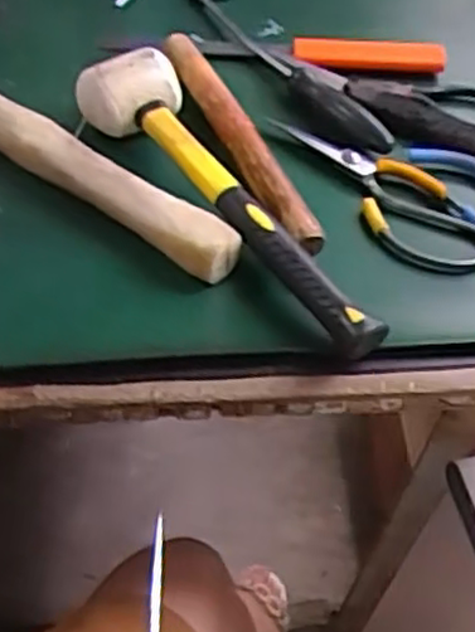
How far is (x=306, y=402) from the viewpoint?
1.647 ft

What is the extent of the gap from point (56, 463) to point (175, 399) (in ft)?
3.060

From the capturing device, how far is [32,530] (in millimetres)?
1300

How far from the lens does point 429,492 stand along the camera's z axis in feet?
2.757

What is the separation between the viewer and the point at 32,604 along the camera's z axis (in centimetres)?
122.8

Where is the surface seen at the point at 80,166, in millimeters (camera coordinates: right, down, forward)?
(-105, -99, 565)

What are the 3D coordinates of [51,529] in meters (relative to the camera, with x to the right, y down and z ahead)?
(-0.297, 0.340, 1.308)

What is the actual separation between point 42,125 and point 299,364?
0.247 meters

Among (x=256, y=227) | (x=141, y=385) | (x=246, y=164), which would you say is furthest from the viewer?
(x=246, y=164)

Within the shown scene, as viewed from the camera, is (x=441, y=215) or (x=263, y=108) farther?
(x=263, y=108)

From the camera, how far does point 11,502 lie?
131.6cm

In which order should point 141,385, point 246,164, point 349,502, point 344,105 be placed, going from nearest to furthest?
point 141,385 → point 246,164 → point 344,105 → point 349,502

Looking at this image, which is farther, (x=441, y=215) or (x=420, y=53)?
(x=420, y=53)

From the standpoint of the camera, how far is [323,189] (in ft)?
2.037

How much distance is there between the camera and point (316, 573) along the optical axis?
4.195 ft

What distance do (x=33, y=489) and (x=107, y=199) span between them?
2.927ft

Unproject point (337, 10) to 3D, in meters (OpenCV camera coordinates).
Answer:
(0.102, -0.316, 0.906)

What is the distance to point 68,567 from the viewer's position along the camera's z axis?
1.275 m

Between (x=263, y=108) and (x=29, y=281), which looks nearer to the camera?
(x=29, y=281)

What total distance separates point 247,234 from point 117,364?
0.400ft

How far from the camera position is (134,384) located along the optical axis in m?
0.489

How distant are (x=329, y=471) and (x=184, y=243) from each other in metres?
0.917

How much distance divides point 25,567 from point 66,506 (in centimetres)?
11.6
